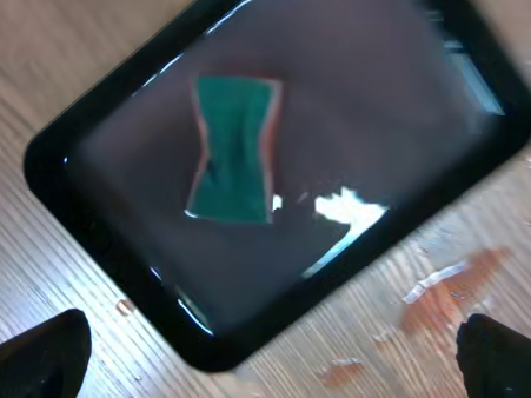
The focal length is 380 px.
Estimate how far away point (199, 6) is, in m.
0.245
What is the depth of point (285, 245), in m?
0.270
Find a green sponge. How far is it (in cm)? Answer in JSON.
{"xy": [236, 148], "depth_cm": 23.2}
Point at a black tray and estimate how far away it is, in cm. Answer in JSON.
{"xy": [392, 101], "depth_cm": 25.6}
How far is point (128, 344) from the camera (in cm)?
28.4
